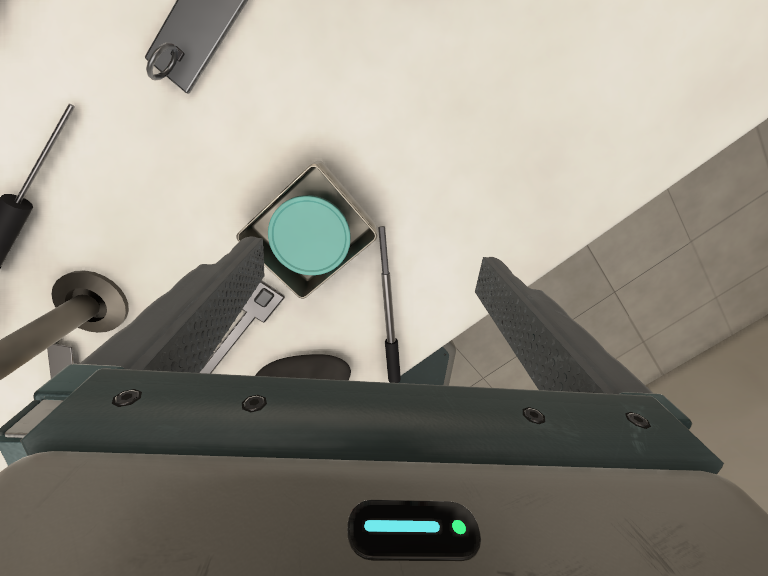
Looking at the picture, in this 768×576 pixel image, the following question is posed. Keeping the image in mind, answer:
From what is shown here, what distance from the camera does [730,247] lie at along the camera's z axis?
1.357m

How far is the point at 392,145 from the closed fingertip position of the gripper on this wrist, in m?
0.308

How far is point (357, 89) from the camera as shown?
43.1cm

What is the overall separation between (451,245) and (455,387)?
458 millimetres

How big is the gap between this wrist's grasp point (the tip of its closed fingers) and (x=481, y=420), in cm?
14.4

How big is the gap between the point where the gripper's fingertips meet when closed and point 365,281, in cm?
33.0

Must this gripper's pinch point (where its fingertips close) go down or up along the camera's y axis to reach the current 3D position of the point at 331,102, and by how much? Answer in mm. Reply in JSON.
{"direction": "up", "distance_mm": 220}

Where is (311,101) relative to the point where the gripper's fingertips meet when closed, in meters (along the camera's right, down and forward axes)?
(-0.085, -0.220, 0.225)

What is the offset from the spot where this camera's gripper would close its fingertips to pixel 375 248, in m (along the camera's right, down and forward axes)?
(-0.007, -0.046, 0.308)

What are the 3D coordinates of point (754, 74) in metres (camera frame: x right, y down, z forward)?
(0.484, -0.279, 0.453)

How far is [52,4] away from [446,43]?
44.0 centimetres

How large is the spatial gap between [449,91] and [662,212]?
1.267 meters

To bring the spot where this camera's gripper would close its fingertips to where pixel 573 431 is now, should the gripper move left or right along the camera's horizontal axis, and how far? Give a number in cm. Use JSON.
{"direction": "right", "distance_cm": 4.5}

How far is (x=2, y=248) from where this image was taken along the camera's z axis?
1.509 feet

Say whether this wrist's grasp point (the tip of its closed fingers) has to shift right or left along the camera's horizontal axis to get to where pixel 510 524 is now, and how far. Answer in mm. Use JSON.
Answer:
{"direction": "right", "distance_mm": 25}

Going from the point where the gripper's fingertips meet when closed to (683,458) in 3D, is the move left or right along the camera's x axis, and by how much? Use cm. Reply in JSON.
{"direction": "right", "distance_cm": 6.5}

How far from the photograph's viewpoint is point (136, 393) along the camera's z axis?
0.068 meters

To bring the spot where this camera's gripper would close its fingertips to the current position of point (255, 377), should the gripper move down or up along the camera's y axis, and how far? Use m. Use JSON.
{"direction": "down", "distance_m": 0.033}

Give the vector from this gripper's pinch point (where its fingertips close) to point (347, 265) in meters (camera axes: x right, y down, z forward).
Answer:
(-0.049, -0.021, 0.317)

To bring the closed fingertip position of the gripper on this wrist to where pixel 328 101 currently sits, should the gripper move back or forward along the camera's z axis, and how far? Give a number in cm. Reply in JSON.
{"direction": "forward", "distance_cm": 22.7}
